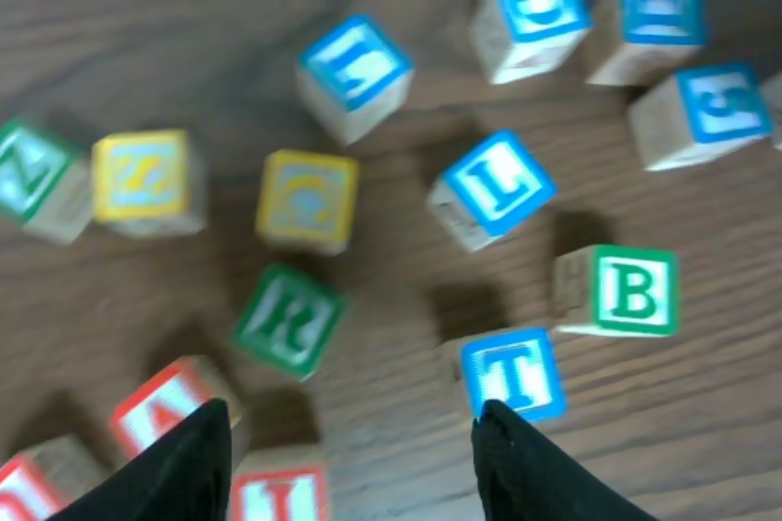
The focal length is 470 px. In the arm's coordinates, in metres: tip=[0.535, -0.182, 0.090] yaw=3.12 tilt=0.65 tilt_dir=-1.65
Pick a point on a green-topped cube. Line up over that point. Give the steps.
Green-topped cube: at (293, 313)
Spot straight below the gripper: (335, 391)
Gap right in the image: about -0.016 m
Gap up in the image: about 0.028 m
Image right, in the arm's axes = (cos(yaw), sin(yaw)) = (cos(3.12), sin(3.12)) = (-1.000, 0.022)
Image up, in the arm's axes = (-sin(yaw), cos(yaw)) = (-0.022, -1.000)
Move = gap right * image right + gap up * image up = -0.016 * (-1.000, 0.022) + 0.028 * (-0.022, -1.000) = (0.015, -0.028) m
Target = tip + move = (0.535, -0.182) + (0.015, -0.028) = (0.550, -0.210) m
Length of the move = sqrt(0.015^2 + (-0.028)^2) = 0.032 m
Lined up before moving (within 0.02 m)? 0.032 >= 0.02, so no
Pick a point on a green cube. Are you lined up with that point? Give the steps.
Green cube: at (29, 178)
Spot straight below the gripper: (335, 391)
Gap right in the image: about -0.109 m
Gap up in the image: about 0.073 m
Image right, in the arm's axes = (cos(yaw), sin(yaw)) = (cos(3.12), sin(3.12)) = (-1.000, 0.022)
Image up, in the arm's axes = (-sin(yaw), cos(yaw)) = (-0.022, -1.000)
Move = gap right * image right + gap up * image up = -0.109 * (-1.000, 0.022) + 0.073 * (-0.022, -1.000) = (0.107, -0.075) m
Target = tip + move = (0.535, -0.182) + (0.107, -0.075) = (0.642, -0.257) m
Length of the move = sqrt(0.107^2 + (-0.075)^2) = 0.131 m
Lined up (within 0.02 m)? 0.131 >= 0.02, so no
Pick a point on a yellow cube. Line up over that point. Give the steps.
Yellow cube: at (309, 180)
Spot straight below the gripper: (335, 391)
Gap right in the image: about -0.011 m
Gap up in the image: about 0.074 m
Image right, in the arm's axes = (cos(yaw), sin(yaw)) = (cos(3.12), sin(3.12)) = (-1.000, 0.022)
Image up, in the arm's axes = (-sin(yaw), cos(yaw)) = (-0.022, -1.000)
Move = gap right * image right + gap up * image up = -0.011 * (-1.000, 0.022) + 0.074 * (-0.022, -1.000) = (0.009, -0.074) m
Target = tip + move = (0.535, -0.182) + (0.009, -0.074) = (0.544, -0.256) m
Length of the move = sqrt(0.009^2 + (-0.074)^2) = 0.075 m
Lined up before moving (within 0.02 m)? 0.075 >= 0.02, so no
